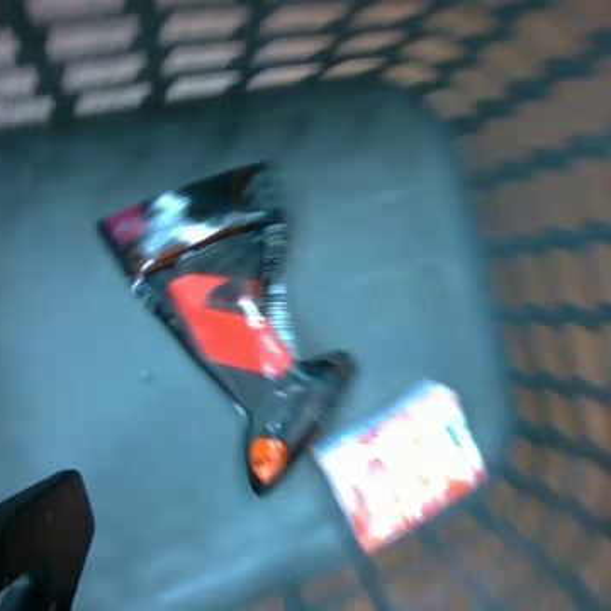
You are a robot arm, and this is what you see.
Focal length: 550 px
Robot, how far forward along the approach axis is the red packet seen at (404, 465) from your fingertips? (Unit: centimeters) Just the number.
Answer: 13.5
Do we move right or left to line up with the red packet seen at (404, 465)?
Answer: right
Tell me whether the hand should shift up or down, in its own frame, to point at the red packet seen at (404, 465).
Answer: down
